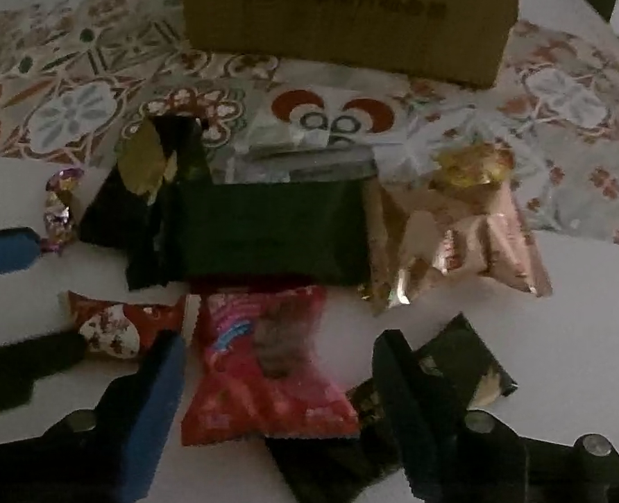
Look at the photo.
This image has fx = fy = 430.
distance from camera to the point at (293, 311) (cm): 16.1
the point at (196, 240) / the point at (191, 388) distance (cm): 5.9
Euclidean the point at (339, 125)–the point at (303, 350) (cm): 14.6
